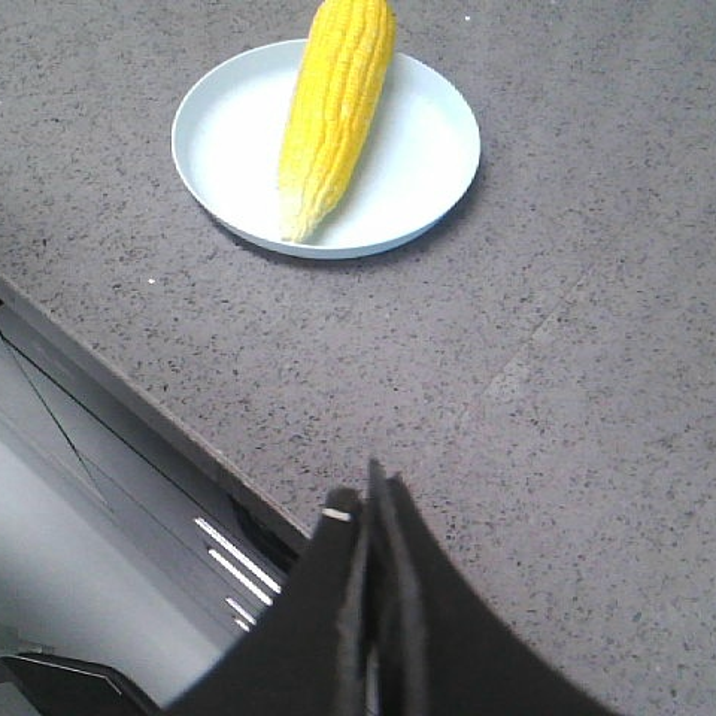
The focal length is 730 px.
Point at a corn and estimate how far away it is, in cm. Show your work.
Position in the image: (348, 52)
Edges: (291, 107), (367, 129)
Size in pixels = √((367 − 291)² + (129 − 107)²) = 79 px
Actual size ≈ 4.5 cm
Distance = focal length × actual size ÷ size in pixels = 730 × 4.5 ÷ 79 = 41.6 cm
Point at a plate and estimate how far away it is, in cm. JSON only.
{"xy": [416, 164], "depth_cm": 45.3}
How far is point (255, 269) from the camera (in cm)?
40.6
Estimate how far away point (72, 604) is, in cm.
110.3
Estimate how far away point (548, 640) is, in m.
0.306
